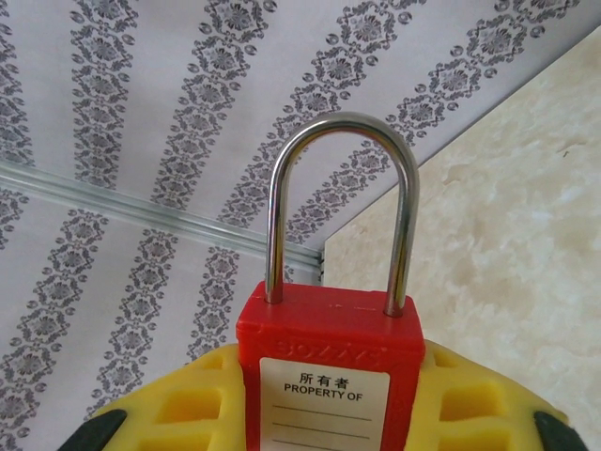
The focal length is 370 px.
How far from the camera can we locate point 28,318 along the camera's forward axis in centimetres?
59.1

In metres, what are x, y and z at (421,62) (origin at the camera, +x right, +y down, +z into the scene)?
(0.145, -0.201, 0.441)

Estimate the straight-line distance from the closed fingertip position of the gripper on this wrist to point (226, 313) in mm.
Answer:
683

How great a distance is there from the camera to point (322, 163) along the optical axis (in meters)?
0.612

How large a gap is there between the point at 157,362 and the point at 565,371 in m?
0.598

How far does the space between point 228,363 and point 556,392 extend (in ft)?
1.183

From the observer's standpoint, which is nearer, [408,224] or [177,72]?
[408,224]

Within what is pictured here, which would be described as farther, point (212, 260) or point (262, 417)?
point (212, 260)

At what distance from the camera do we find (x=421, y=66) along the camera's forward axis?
446mm

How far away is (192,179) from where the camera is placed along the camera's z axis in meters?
0.670

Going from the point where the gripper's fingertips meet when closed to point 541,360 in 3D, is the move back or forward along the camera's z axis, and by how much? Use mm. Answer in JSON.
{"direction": "forward", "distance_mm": 249}

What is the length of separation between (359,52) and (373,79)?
44 mm

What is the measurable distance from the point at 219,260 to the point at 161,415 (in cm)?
73.6

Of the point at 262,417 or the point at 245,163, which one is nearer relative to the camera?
the point at 262,417

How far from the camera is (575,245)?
1.125 feet

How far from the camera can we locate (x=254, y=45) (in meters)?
0.438

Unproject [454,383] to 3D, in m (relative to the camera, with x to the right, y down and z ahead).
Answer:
(0.030, 0.030, 0.071)

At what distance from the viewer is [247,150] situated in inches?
23.51

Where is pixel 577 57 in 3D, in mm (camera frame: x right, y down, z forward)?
(297, -184, 392)

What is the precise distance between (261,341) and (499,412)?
0.046 meters

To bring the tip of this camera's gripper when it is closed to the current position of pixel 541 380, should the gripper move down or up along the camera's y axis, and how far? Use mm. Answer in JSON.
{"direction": "down", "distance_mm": 104}

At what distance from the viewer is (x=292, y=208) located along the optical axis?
730 mm

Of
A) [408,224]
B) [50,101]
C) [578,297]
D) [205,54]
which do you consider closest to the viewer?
[408,224]

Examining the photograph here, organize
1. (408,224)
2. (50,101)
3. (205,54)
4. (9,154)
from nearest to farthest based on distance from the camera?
1. (408,224)
2. (205,54)
3. (50,101)
4. (9,154)

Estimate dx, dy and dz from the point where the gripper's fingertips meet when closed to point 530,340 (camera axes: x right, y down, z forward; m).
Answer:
(0.223, 0.073, 0.263)

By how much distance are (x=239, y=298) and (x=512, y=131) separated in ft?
1.867

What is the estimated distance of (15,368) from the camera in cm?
55.8
